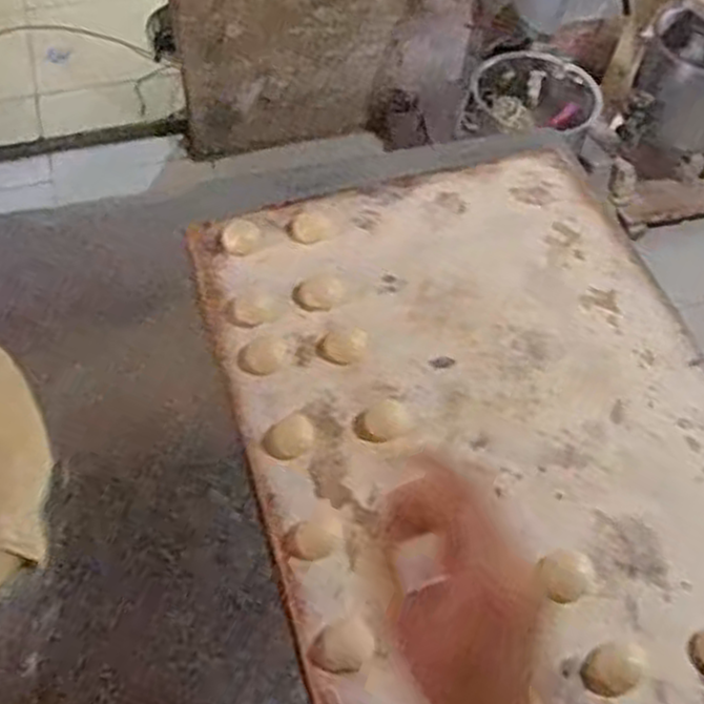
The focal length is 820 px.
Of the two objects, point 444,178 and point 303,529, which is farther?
point 444,178

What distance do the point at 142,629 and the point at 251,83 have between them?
62.38 inches

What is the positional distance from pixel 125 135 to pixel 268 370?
60.38 inches

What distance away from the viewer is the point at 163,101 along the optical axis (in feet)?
6.949

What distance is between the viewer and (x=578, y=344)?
0.744 metres

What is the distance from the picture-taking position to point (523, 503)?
25.87 inches

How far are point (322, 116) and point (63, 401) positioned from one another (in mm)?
1542

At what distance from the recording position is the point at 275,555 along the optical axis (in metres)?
0.633

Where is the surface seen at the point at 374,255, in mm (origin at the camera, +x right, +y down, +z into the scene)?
(23, -95, 793)

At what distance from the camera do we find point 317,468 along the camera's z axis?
669 mm

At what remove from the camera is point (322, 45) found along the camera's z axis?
194.9 centimetres

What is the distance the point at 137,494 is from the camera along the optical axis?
2.167 ft

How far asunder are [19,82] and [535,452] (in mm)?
1937

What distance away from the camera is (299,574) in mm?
623

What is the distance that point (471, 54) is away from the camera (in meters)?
1.876

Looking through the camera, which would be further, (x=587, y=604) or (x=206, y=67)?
(x=206, y=67)

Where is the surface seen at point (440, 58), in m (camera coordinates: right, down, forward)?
(0.222, -0.734, 1.986)

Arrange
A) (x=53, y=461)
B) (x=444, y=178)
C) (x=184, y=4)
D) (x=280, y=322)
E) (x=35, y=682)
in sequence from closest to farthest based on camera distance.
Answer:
(x=35, y=682), (x=53, y=461), (x=280, y=322), (x=444, y=178), (x=184, y=4)

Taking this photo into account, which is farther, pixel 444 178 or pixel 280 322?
pixel 444 178

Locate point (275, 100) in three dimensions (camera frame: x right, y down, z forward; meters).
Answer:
(-0.189, -0.631, 2.007)

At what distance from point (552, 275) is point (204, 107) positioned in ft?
4.621

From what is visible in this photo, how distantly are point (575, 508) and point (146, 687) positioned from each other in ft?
1.127

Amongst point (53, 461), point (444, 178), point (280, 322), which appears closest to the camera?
point (53, 461)
